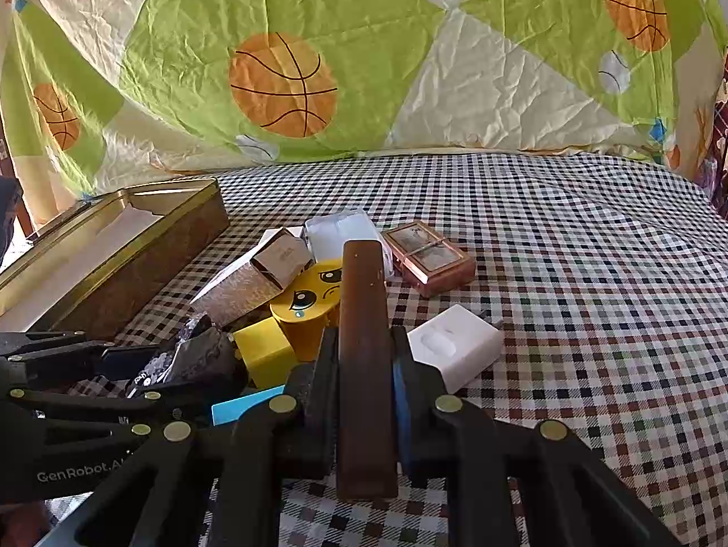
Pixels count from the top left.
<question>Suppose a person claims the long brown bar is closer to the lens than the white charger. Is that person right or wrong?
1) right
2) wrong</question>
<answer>1</answer>
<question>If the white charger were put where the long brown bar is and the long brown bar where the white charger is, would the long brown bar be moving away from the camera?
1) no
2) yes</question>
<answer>2</answer>
